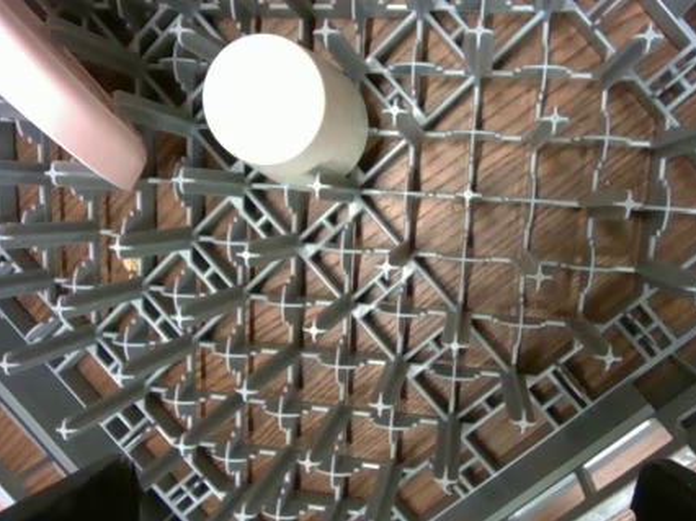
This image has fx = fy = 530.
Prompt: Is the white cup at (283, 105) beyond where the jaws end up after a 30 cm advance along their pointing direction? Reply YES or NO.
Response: NO.

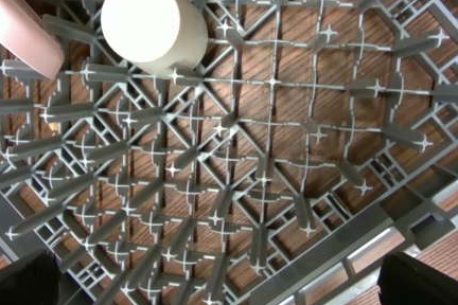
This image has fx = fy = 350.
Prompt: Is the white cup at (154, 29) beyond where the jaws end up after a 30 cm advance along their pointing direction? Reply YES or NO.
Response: NO.

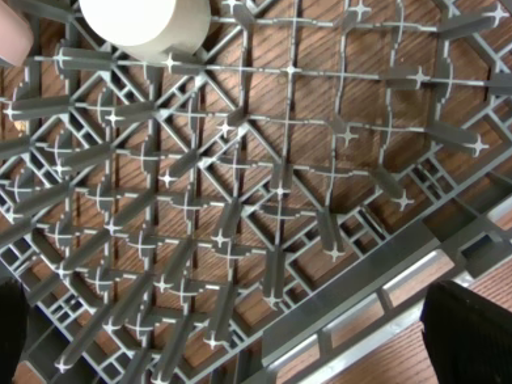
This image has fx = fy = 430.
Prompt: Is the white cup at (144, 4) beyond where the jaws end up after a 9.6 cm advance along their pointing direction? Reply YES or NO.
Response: YES.

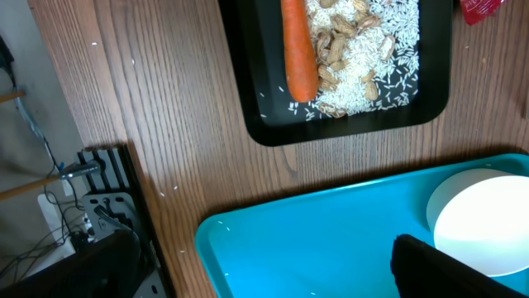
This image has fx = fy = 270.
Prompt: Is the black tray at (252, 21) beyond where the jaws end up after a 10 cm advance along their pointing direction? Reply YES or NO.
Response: YES.

